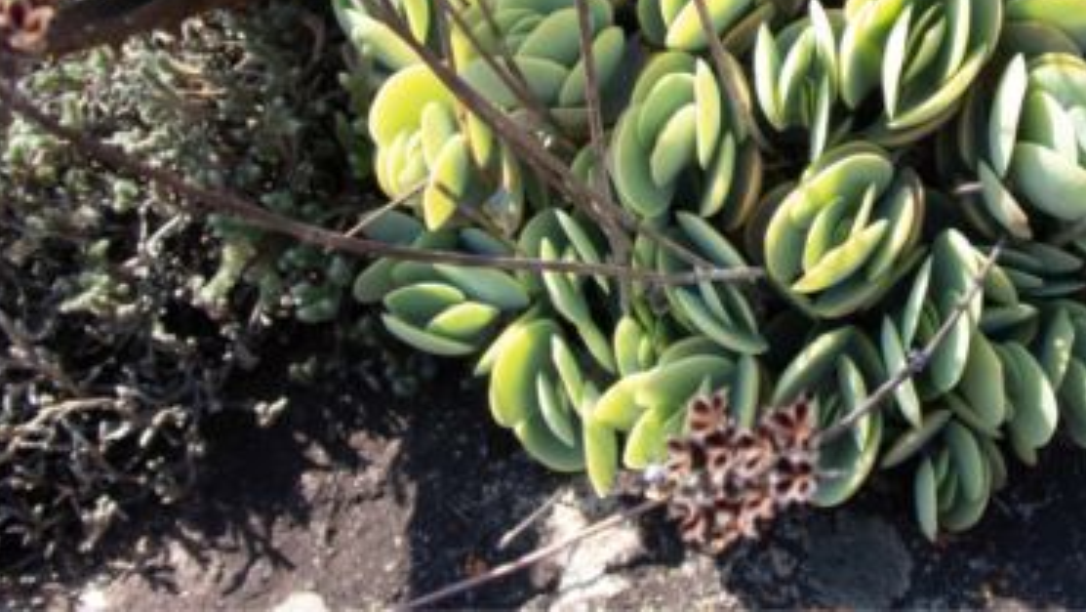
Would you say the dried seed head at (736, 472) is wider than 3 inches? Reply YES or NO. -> NO
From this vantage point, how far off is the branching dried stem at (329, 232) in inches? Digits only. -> 28.3
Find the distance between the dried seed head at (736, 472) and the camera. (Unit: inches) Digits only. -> 24.4
